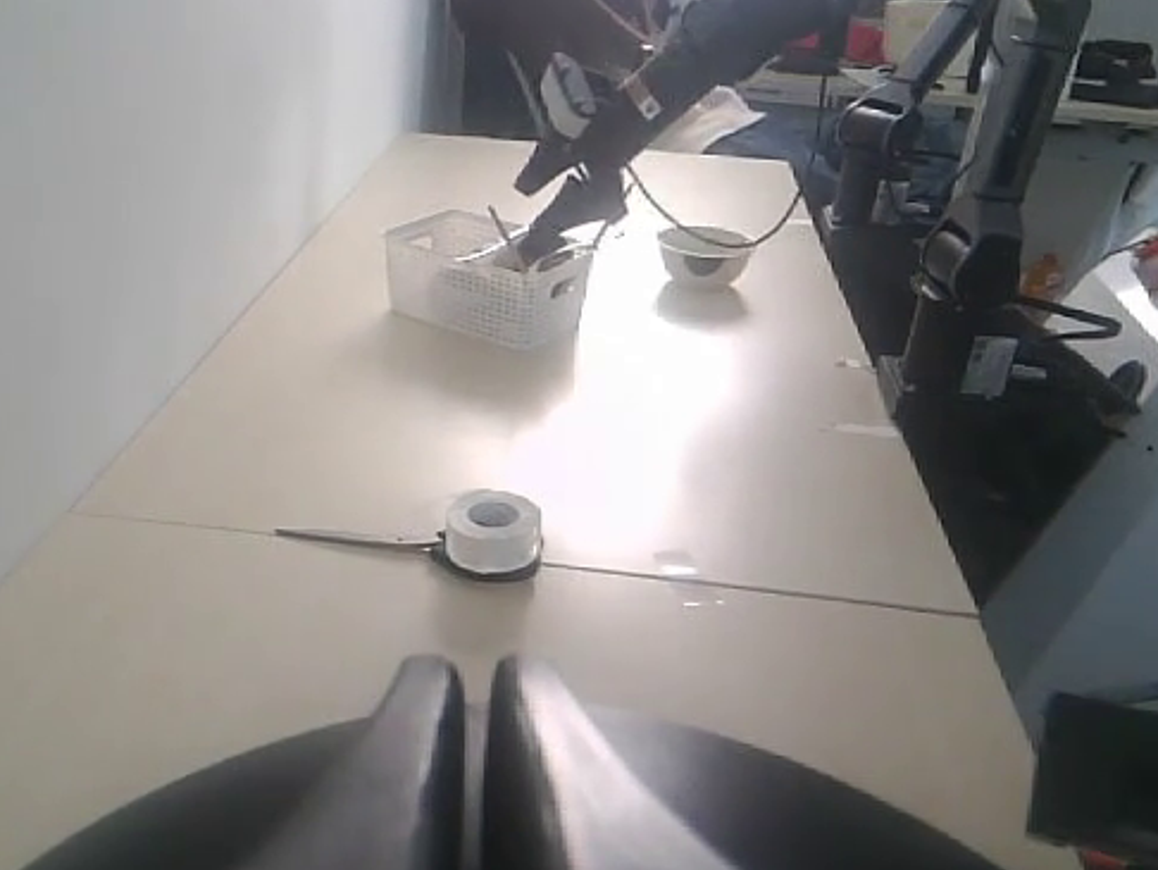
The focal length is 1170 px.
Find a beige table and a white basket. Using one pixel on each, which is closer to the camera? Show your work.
Beige table: at (208, 647), depth ≈ 64.5 cm
White basket: at (487, 277), depth ≈ 105.2 cm
Depths: 64.5 < 105.2
Closer to the camera: beige table
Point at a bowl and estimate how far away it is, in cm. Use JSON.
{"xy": [706, 251], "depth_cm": 124.1}
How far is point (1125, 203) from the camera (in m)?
2.33
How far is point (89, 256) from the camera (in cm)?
74.2
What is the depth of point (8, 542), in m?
0.68
